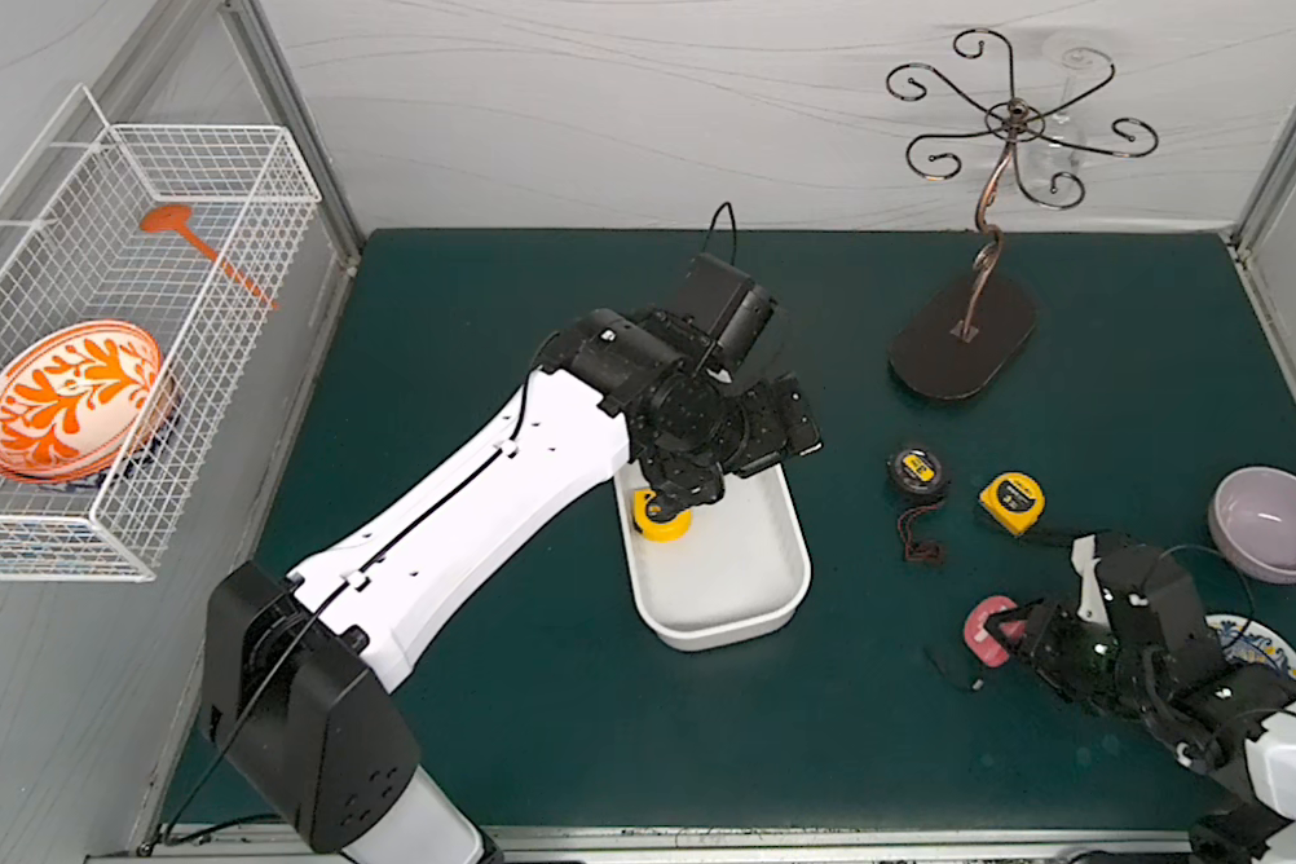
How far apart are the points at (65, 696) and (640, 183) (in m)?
0.771
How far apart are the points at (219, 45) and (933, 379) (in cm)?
84.6
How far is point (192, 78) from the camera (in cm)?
93.2
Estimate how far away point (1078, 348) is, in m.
1.131
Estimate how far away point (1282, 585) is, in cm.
89.1
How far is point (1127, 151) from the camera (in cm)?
85.7
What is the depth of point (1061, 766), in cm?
82.4
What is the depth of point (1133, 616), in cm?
68.7
